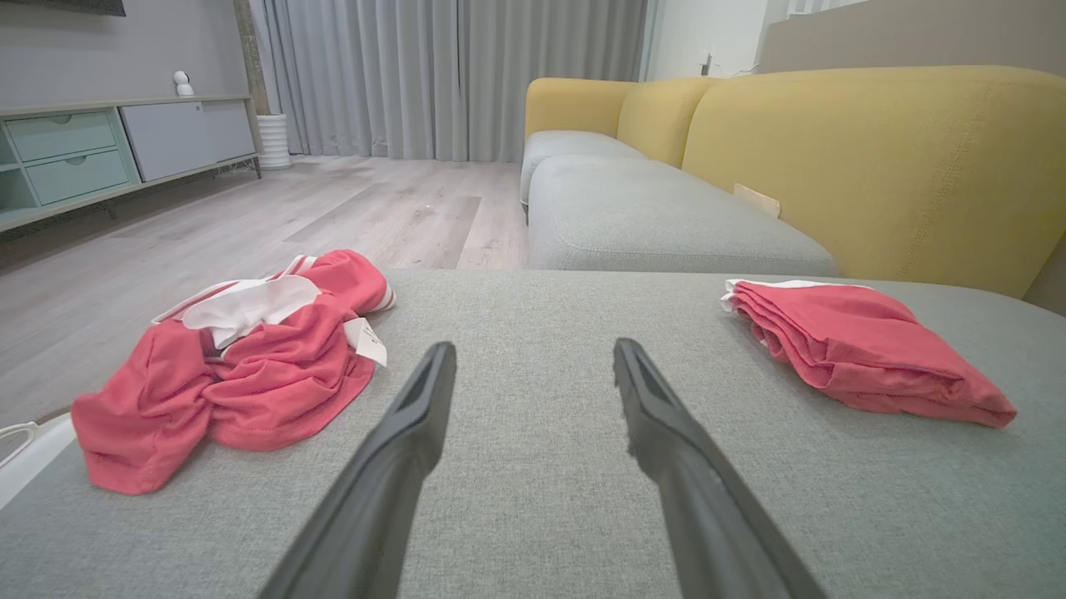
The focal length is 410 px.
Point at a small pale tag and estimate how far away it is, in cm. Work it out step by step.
Position in the image: (361, 335)
Endpoints: (349, 320), (381, 365)
Size in the image = sqrt((381 - 349)^2 + (365 - 320)^2) = 55 px
Actual size ≈ 4.3 cm
Depth = focal length * actual size / size in the image = 410 * 4.3 / 55 = 32.1 cm
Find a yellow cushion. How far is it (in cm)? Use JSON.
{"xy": [904, 159], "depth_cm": 68.0}
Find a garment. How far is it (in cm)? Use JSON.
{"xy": [856, 346], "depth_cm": 27.5}
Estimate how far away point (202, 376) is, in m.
0.27
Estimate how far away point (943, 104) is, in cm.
62.8
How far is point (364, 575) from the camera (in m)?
0.05
